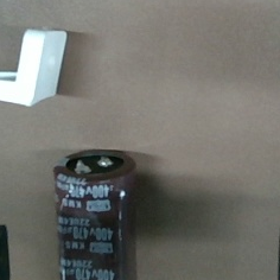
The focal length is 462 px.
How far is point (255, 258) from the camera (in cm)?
18.9
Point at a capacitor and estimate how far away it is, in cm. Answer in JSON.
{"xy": [95, 242], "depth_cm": 16.0}
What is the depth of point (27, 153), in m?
0.18
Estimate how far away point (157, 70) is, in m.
0.17
